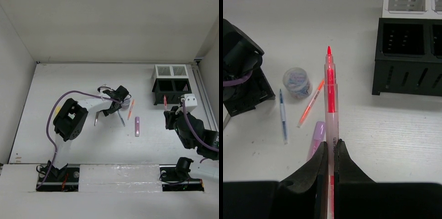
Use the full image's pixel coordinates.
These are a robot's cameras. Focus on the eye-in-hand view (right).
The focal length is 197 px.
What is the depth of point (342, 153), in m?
0.11
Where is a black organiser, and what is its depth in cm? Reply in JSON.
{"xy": [429, 74], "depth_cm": 37.0}
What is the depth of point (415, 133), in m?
0.43
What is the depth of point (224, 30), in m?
0.25
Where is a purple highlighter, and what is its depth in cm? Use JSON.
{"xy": [316, 136], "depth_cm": 43.5}
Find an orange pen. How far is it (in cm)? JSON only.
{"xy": [312, 102], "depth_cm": 47.4}
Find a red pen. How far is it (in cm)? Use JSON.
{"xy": [329, 94], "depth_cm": 13.5}
